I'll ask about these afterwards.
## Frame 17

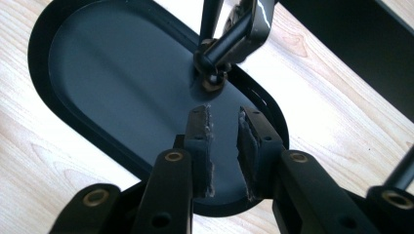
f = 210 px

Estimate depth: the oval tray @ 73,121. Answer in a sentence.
The distance between the lens and the oval tray @ 73,121 is 239 millimeters.
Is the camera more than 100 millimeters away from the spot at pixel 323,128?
yes
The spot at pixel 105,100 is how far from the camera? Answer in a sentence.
From the lens, the spot at pixel 105,100 is about 242 millimeters away.
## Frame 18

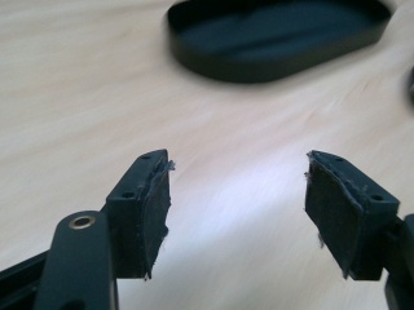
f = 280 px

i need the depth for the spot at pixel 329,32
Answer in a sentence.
The z-distance from the camera to the spot at pixel 329,32 is 347 millimeters.
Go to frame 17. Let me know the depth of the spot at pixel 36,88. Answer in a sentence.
The z-distance from the camera to the spot at pixel 36,88 is 233 millimeters.
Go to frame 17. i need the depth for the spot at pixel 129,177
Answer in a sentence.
The distance from the camera to the spot at pixel 129,177 is 245 millimeters.
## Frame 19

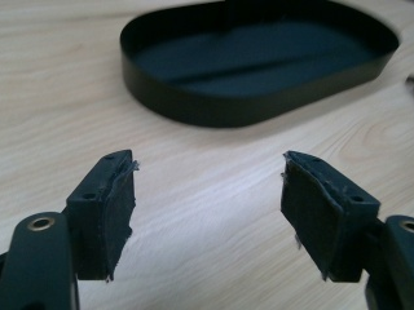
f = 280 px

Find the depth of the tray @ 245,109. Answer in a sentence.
The camera sees the tray @ 245,109 at a depth of 203 millimeters.
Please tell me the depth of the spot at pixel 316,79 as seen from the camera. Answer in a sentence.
The spot at pixel 316,79 is at a depth of 227 millimeters.
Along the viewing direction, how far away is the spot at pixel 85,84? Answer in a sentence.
From the lens, the spot at pixel 85,84 is about 225 millimeters away.
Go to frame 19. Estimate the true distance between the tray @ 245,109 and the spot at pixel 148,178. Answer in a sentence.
Taking depth into account, the tray @ 245,109 and the spot at pixel 148,178 are 85 millimeters apart.
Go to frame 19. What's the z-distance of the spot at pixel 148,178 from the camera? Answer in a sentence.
Along the camera's viewing axis, the spot at pixel 148,178 is 171 millimeters out.
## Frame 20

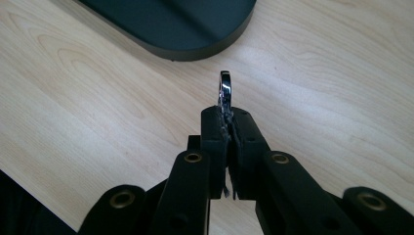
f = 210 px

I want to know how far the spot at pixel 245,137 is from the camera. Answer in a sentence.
Along the camera's viewing axis, the spot at pixel 245,137 is 80 millimeters out.
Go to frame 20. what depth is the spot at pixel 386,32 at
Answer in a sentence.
The spot at pixel 386,32 lies at roughly 222 millimeters from the camera.
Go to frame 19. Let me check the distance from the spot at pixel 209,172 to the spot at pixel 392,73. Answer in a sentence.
The Euclidean distance from the spot at pixel 209,172 to the spot at pixel 392,73 measures 254 millimeters.
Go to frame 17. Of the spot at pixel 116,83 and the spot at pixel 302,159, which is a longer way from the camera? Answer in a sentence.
When the spot at pixel 116,83 and the spot at pixel 302,159 are compared by camera distance, the farther is the spot at pixel 116,83.
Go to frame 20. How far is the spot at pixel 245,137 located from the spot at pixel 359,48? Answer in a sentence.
A straight line from the spot at pixel 245,137 to the spot at pixel 359,48 would be 219 millimeters long.
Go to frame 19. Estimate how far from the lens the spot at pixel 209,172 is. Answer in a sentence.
The spot at pixel 209,172 has a depth from the camera of 182 millimeters.
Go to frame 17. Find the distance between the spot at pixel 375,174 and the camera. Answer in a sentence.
The camera is separated from the spot at pixel 375,174 by 269 millimeters.
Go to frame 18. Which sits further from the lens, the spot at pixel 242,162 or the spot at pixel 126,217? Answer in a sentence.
Checking the spot at pixel 126,217 against the spot at pixel 242,162, the farther from the camera turns out to be the spot at pixel 242,162.
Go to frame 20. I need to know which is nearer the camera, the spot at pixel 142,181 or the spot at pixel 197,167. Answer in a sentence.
Comparing the spot at pixel 142,181 and the spot at pixel 197,167, the smaller distance from the camera belongs to the spot at pixel 197,167.
